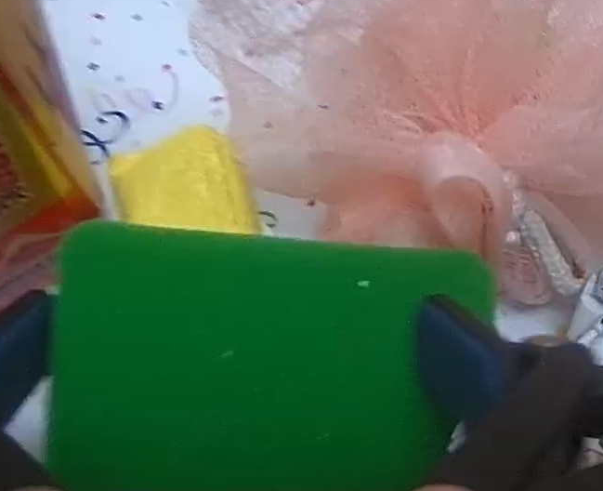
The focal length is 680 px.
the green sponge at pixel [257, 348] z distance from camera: 123 mm
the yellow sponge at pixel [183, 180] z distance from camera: 198 mm
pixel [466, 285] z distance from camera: 135 mm
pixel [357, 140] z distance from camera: 159 mm
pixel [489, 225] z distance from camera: 160 mm
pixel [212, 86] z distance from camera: 237 mm
